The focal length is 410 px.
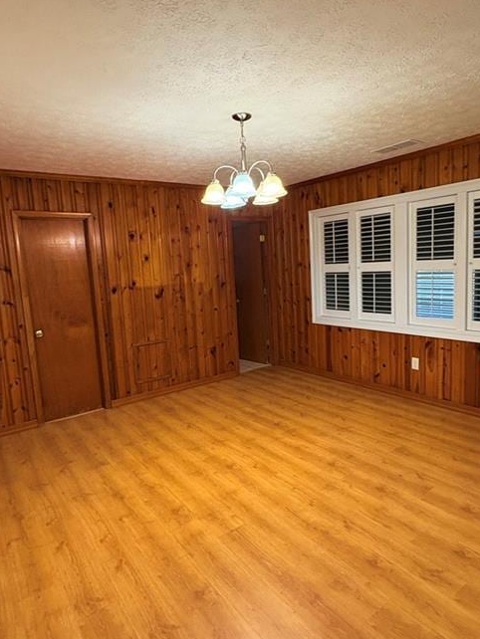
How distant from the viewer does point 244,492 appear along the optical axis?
277cm

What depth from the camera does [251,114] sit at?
8.75 ft

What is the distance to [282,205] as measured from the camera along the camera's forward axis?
5519mm

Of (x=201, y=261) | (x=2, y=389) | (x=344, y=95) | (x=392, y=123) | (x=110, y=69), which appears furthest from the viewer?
(x=201, y=261)

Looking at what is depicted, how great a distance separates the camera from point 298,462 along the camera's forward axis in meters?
3.13

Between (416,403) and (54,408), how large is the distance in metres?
3.74

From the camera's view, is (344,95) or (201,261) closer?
(344,95)

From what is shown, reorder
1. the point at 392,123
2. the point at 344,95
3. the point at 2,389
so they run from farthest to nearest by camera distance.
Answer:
the point at 2,389 → the point at 392,123 → the point at 344,95

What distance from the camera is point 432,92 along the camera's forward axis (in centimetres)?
244

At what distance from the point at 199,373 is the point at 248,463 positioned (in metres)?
2.20

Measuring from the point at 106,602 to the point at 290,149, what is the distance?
134 inches

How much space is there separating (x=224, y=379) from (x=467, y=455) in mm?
3026

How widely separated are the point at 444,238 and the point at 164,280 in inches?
119

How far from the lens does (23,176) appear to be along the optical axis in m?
3.90

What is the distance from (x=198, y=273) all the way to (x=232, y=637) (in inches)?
155

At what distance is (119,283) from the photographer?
15.0 ft

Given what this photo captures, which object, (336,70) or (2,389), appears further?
(2,389)

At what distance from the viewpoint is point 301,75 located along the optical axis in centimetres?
213

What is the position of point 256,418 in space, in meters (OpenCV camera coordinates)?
(0.16, 0.97, 4.06)

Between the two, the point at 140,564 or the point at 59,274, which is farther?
the point at 59,274

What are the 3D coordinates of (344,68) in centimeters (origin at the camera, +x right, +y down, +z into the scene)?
(54, -130, 209)

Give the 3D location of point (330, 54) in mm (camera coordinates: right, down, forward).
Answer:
(435, -1279, 1945)

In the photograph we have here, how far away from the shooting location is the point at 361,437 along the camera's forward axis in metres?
3.48
